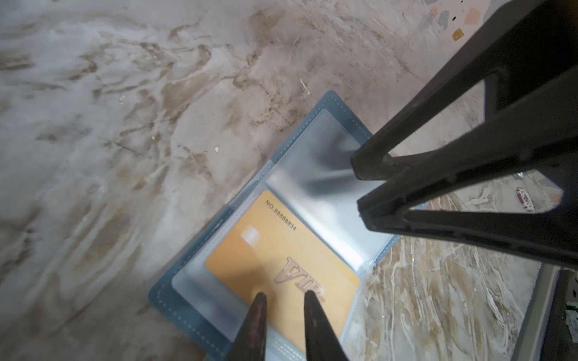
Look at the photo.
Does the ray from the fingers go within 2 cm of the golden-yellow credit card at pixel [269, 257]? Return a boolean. true
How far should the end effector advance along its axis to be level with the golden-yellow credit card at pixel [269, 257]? around 2.6 cm
